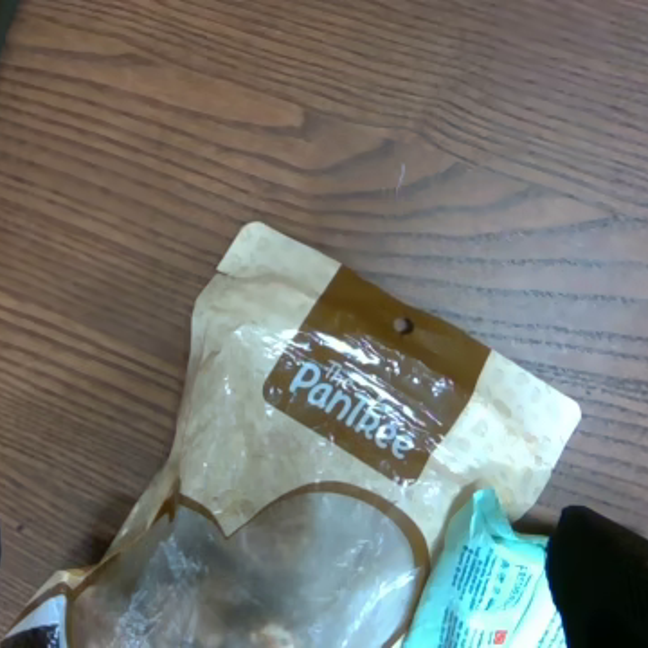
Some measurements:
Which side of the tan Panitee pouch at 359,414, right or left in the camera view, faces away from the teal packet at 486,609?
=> left
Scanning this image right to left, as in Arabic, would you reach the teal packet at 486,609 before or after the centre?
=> before
